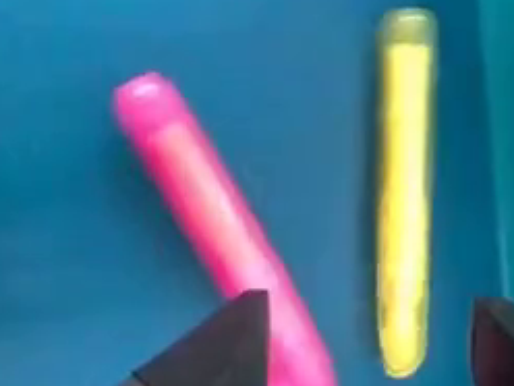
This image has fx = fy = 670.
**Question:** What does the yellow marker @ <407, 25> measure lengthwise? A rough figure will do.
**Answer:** 0.09 meters.

